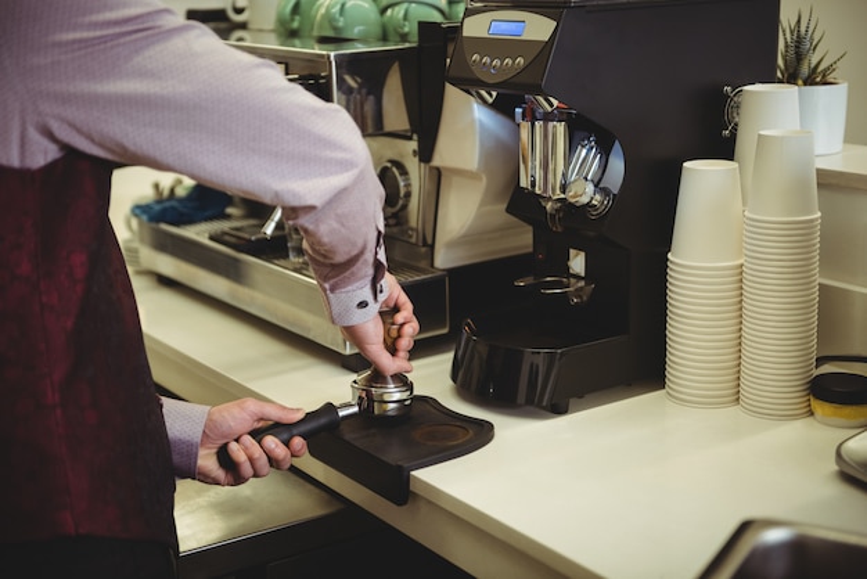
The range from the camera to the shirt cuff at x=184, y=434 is 186 cm.
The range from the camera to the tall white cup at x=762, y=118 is 205 cm.
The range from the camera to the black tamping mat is 198 cm.
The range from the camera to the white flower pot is 219 cm.
